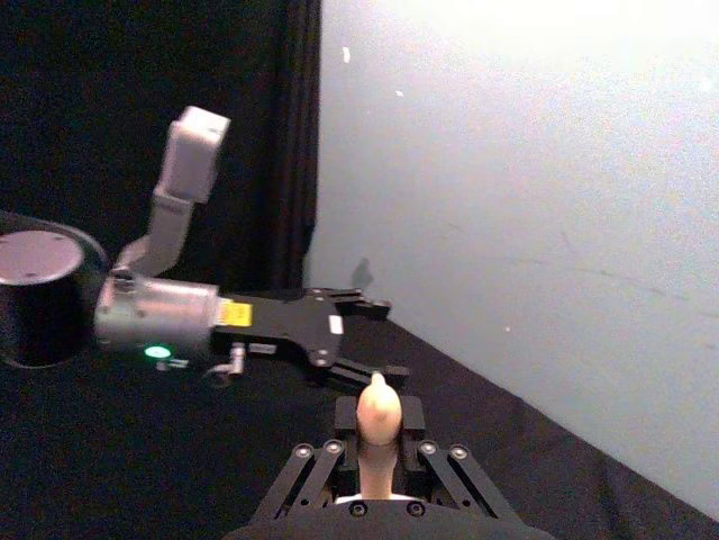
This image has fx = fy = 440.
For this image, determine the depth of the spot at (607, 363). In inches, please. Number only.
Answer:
17.9
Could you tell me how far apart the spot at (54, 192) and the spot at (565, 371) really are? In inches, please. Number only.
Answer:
34.9
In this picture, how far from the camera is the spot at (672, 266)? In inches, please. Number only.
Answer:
15.8
